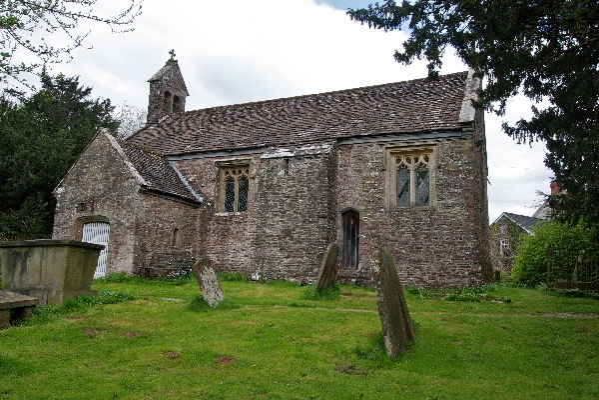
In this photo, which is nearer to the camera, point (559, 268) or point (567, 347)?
point (567, 347)

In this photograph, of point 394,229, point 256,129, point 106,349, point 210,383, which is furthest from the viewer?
point 256,129

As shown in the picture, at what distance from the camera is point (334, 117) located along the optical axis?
1980 cm

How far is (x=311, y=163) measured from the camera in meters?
17.5

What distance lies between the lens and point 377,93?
20.7 m

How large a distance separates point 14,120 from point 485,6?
2623cm

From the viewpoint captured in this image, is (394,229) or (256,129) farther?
(256,129)

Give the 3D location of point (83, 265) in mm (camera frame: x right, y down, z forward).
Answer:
(-4578, 1385, 10414)

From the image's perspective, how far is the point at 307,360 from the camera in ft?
22.1

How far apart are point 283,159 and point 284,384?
12.9 metres

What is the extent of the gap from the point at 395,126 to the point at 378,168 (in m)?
1.61

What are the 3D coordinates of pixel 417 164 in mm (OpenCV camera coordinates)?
(4136, -1239, 17188)

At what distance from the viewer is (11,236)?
22375mm

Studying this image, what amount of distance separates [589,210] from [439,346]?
7372 millimetres

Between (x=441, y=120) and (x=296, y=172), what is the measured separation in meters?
5.35

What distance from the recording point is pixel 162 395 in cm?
527

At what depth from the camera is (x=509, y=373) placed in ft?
21.2

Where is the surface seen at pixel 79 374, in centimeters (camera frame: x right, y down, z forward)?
(-267, 212, 597)

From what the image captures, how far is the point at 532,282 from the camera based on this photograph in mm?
22562

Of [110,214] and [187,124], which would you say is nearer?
[110,214]

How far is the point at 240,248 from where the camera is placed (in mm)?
19062

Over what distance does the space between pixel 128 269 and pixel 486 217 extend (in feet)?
46.6

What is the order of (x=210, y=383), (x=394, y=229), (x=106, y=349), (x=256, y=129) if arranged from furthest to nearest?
(x=256, y=129) → (x=394, y=229) → (x=106, y=349) → (x=210, y=383)
